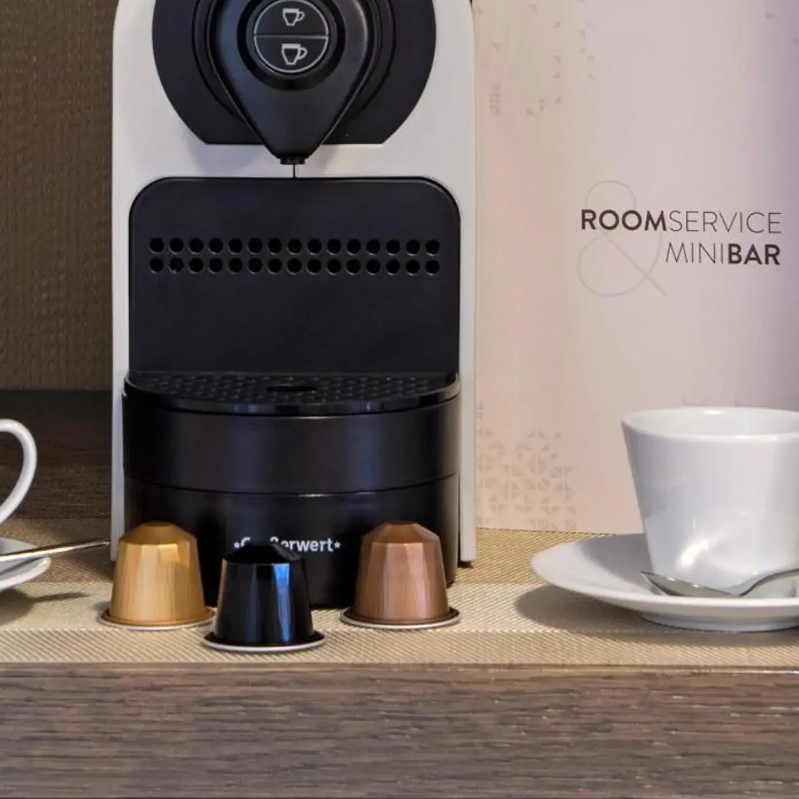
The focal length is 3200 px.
longest extent of the black drip tray - 4.4 inches
the black capsule container @ x=292, y=464 depth from viewpoint - 41.5 inches
